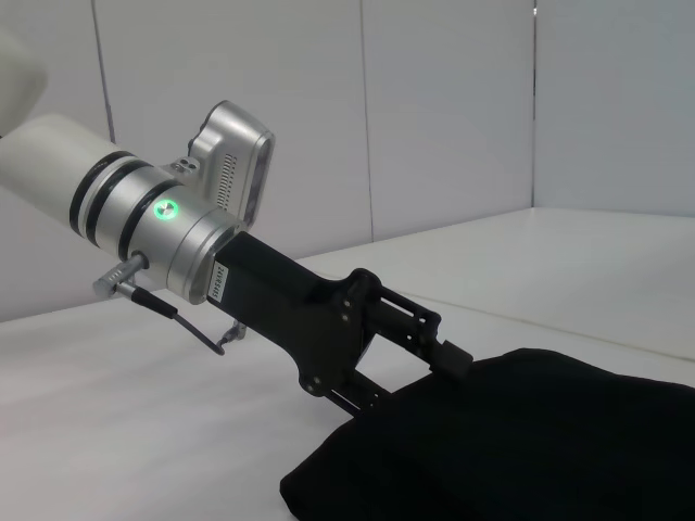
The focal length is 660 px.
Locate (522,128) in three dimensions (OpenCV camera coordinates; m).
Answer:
(0.319, -0.252, 1.250)

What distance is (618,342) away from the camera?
54.6cm

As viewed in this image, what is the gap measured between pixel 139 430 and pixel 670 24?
1010 millimetres

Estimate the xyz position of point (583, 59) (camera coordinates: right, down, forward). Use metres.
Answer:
(0.404, -0.357, 1.168)

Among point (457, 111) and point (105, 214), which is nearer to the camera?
point (105, 214)

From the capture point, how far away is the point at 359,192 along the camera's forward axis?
1.036 m

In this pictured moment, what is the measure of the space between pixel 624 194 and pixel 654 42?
25.3 cm

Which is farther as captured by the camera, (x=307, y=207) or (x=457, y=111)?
(x=457, y=111)

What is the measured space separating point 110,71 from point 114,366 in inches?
15.33

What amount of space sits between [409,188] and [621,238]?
33.7 cm

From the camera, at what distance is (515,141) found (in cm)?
124.5

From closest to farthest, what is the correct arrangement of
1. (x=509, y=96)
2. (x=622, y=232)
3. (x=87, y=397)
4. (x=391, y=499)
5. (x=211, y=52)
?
(x=391, y=499) → (x=87, y=397) → (x=211, y=52) → (x=622, y=232) → (x=509, y=96)

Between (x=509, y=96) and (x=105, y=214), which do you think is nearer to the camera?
(x=105, y=214)

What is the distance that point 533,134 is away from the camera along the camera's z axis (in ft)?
4.168

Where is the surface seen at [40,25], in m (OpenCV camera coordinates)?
(-0.344, -0.260, 0.729)

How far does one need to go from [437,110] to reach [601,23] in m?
0.319

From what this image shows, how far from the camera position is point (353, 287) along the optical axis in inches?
14.09

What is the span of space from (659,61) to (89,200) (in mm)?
996

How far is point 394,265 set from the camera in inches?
34.86

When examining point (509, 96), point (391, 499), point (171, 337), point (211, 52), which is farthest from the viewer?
point (509, 96)

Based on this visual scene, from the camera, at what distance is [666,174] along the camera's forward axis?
1104 millimetres

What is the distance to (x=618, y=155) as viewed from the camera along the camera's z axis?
1157mm

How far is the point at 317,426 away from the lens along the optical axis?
0.427 m
